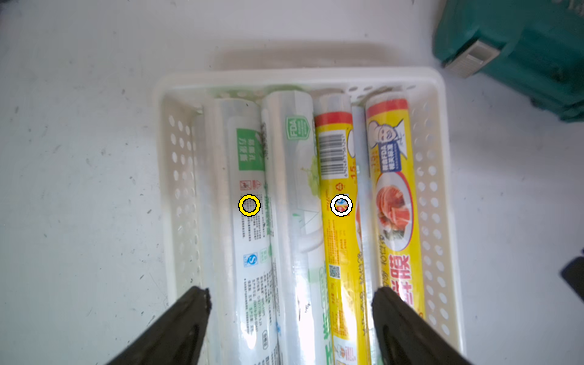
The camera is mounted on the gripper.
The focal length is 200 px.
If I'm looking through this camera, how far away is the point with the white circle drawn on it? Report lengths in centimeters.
approximately 18.6cm

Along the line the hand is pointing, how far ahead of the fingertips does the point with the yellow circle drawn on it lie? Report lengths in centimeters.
approximately 7.3cm

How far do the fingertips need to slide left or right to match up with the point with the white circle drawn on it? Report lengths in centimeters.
right by 4.6cm

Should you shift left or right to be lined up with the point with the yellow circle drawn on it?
left

